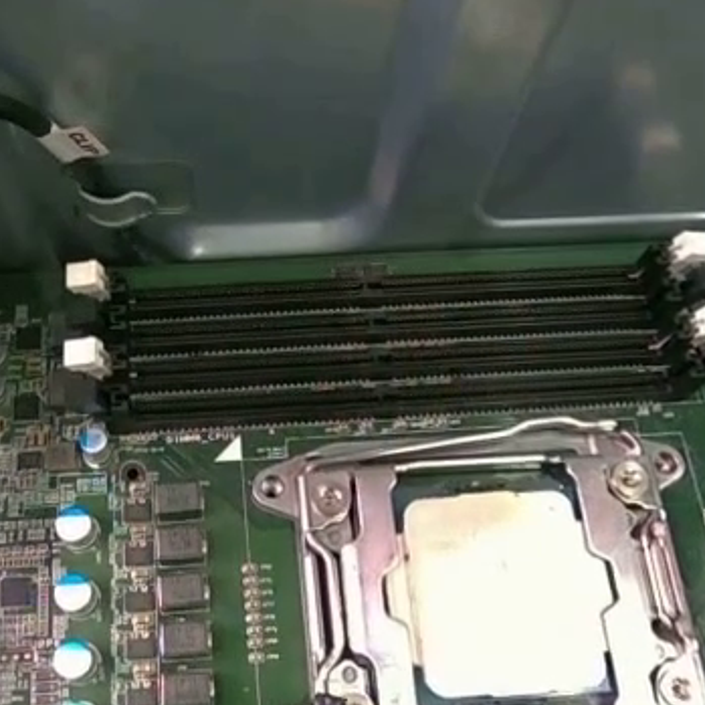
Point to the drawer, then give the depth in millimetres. The camera can't see the drawer from here.
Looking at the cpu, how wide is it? 50 millimetres
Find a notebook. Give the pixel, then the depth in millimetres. I don't see a notebook.
